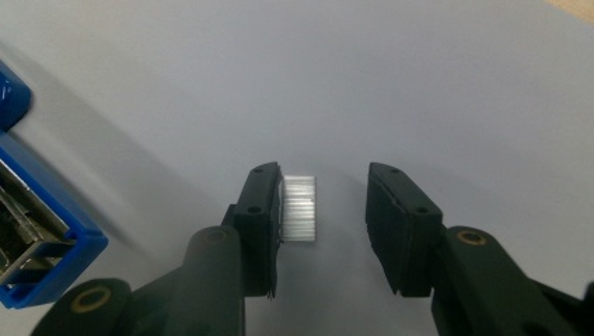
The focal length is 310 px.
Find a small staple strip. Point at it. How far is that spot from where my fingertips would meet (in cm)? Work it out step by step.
Where the fingertips would meet: pixel (320, 185), depth ≈ 11.2 cm
Small staple strip: pixel (299, 209), depth ≈ 10.8 cm
Forward = object depth - fingertip depth = 10.8 - 11.2 = -0.4 cm
Right of the fingertips ≈ -0.8 cm
Down from the fingertips ≈ 0.8 cm
Total distance = √(forward² + right² + down²) = √((-0.4)² + (-0.8)² + 0.8²) = 1.2 cm
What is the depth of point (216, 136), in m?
0.13
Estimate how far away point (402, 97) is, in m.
0.13
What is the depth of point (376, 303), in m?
0.11
